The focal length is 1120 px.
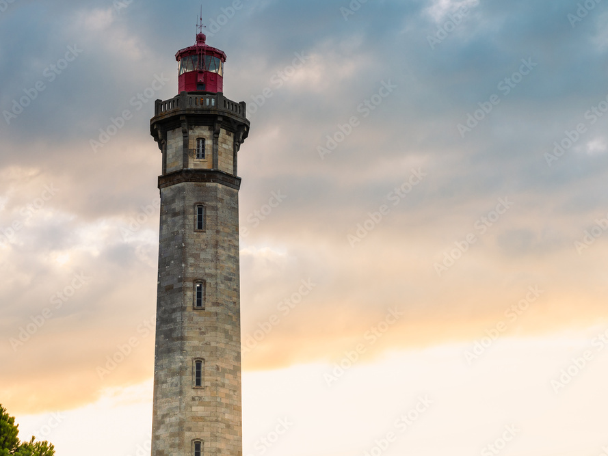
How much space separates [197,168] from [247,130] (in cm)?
514

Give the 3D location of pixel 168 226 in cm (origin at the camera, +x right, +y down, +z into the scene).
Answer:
(-877, -9, 7267)

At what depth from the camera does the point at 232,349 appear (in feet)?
231

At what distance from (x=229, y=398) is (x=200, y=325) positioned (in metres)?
4.83

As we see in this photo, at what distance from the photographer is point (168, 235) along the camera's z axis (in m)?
72.5

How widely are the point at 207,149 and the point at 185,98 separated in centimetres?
372

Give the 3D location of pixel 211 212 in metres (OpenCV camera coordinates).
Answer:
(-5.97, -0.97, 72.47)

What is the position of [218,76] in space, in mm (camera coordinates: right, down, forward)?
(-5900, -10431, 77403)

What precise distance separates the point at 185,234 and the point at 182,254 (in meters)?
1.38

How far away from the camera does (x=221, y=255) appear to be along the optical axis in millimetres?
71900

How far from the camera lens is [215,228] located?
72214 mm

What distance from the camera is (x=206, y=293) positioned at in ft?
232

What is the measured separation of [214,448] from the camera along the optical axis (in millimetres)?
67650

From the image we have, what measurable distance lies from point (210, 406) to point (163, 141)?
727 inches

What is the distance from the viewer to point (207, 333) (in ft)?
229

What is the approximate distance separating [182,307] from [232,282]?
3.89 m

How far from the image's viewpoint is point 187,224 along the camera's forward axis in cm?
7210

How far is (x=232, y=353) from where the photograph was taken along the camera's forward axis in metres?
70.5
